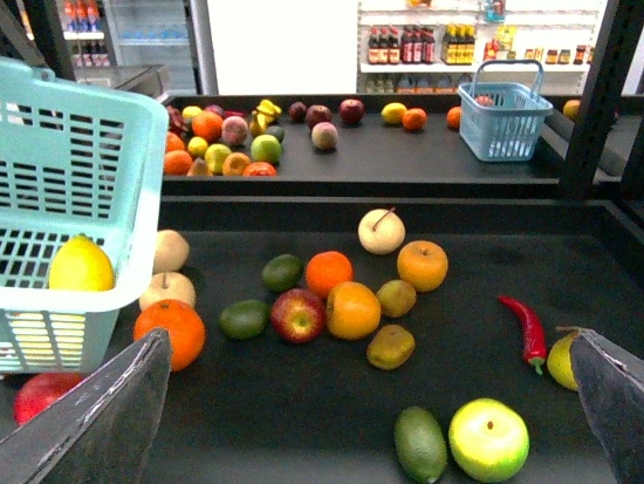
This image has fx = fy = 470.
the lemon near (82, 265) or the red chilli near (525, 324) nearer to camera The lemon
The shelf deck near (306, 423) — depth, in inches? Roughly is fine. 23 inches
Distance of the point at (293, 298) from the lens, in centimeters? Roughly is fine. 69 centimeters
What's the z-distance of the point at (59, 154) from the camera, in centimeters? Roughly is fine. 56 centimeters
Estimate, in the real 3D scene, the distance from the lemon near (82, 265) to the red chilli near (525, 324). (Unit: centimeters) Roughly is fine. 60 centimeters
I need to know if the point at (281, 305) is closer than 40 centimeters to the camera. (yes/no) No
